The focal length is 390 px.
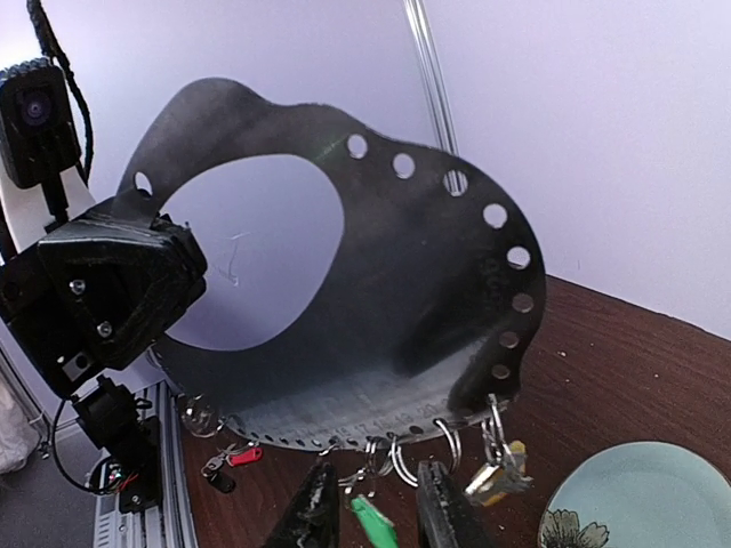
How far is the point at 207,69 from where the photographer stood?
56.5 centimetres

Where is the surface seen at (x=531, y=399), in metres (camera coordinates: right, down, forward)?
(0.198, 0.157, 0.432)

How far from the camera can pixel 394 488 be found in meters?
0.37

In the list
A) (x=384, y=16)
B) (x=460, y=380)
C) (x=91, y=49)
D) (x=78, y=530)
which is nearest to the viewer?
(x=460, y=380)

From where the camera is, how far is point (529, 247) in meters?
0.07

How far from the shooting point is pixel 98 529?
347 mm

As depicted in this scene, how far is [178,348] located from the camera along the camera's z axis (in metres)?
0.14

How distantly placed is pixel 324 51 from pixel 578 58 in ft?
1.47

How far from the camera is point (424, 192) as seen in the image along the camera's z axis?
7.1 cm

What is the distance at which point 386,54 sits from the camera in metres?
0.70

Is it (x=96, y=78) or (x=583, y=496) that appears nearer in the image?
(x=583, y=496)

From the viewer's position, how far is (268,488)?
40.0cm

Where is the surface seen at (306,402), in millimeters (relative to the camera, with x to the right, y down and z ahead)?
(-20, 42, 119)

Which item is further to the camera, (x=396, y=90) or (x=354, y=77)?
(x=396, y=90)

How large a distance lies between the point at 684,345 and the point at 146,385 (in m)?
0.92

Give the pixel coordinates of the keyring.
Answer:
[495,430]

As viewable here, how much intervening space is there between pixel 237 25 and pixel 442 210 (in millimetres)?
693

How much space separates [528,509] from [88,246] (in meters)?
0.39
